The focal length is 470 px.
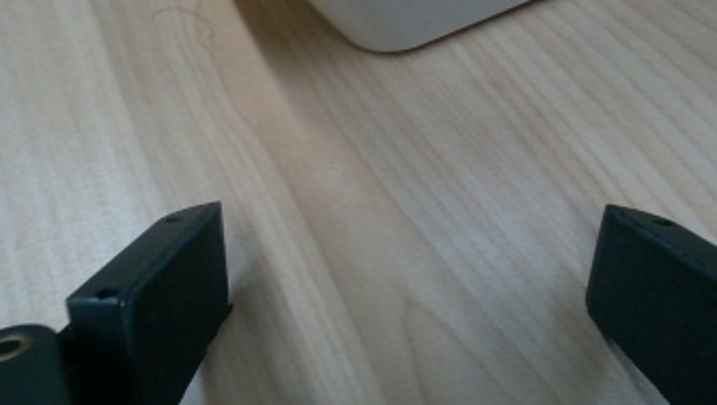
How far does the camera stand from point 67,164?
11.9 cm

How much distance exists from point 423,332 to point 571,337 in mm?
31

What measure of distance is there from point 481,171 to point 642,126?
47 millimetres

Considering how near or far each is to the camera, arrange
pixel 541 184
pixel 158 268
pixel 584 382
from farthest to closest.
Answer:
pixel 541 184 > pixel 584 382 > pixel 158 268

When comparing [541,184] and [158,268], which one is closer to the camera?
[158,268]

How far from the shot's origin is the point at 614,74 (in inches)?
5.20

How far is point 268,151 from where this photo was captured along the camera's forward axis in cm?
12.0

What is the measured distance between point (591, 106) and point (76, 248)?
0.14 metres

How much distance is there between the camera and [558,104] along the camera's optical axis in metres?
0.13

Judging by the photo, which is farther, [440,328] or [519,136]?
[519,136]

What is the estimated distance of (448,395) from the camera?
9.2cm

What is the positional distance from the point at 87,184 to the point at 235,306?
52mm

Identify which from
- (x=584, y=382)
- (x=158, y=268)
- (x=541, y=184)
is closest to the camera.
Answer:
(x=158, y=268)

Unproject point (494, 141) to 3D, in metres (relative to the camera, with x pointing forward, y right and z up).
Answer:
(0.121, 0.035, 0.016)

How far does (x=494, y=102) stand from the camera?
128 mm

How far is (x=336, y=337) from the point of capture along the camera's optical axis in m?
0.10

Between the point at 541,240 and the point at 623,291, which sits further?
the point at 541,240

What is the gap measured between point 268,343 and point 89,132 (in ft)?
0.25

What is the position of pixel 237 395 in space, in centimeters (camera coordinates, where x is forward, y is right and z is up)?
(9.2, -2.4, -3.8)

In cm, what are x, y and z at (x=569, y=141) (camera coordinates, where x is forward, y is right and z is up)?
(12.1, 5.5, 1.6)

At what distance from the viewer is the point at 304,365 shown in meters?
0.10

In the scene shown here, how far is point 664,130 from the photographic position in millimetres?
123
